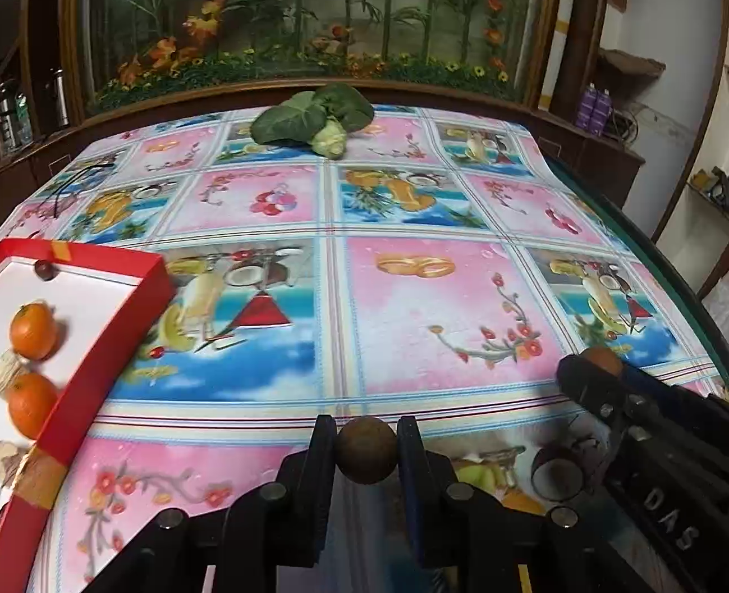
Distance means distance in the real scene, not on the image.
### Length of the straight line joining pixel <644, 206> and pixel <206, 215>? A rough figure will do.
around 66 inches

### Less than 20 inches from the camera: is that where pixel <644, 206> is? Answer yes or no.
no

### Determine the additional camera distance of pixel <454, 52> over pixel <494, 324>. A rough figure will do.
around 34 inches

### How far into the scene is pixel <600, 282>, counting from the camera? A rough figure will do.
around 10 inches

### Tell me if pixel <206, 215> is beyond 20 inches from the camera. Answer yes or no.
no

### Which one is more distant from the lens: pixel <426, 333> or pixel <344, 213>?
pixel <344, 213>

